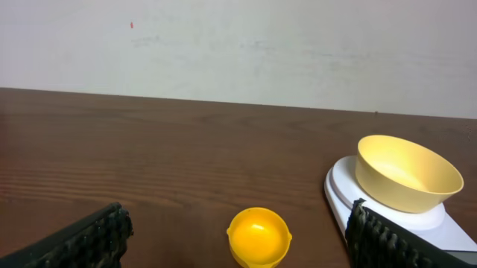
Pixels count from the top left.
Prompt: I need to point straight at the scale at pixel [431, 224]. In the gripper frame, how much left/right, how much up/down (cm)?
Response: right 22.4 cm / down 14.7 cm

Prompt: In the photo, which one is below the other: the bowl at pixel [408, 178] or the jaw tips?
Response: the jaw tips

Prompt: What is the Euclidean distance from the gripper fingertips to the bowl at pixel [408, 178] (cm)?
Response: approx 34.7 cm

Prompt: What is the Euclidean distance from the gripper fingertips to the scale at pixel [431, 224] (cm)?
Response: approx 30.0 cm

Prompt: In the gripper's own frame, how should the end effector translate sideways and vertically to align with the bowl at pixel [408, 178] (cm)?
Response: right 24.0 cm / down 13.5 cm

